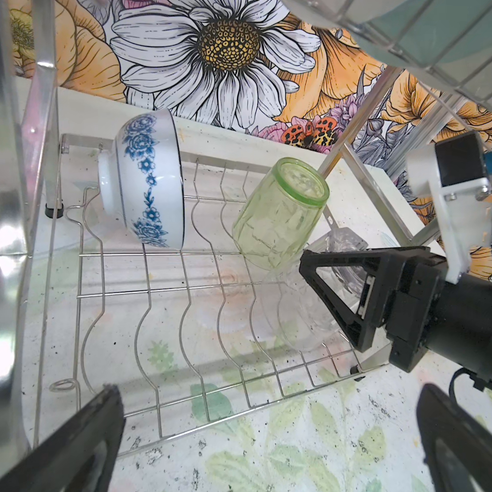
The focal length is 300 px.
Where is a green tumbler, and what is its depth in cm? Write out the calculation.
Pixel: (281, 213)
Edge pixels: (252, 262), (309, 166)
Apparent size = √((309 - 252)² + (262 - 166)²) = 112 px
True size ≈ 11.2 cm
Depth = focal length · true size / apparent size = 300 · 11.2 / 112 = 30.0 cm
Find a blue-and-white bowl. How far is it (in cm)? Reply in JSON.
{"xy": [139, 168], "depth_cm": 21.7}
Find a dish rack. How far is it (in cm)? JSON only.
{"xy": [17, 157], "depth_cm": 9.9}
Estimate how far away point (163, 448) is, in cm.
23.5
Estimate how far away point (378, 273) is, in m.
0.192
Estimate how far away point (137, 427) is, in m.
0.235
